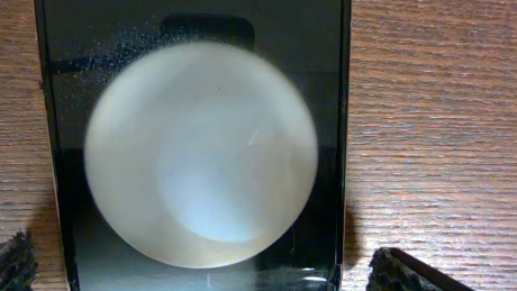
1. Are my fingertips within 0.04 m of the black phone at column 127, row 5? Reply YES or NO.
NO.
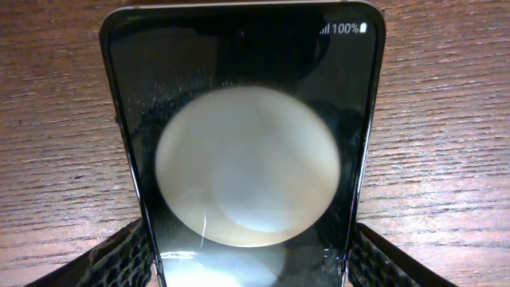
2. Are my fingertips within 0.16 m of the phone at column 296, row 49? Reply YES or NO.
YES.
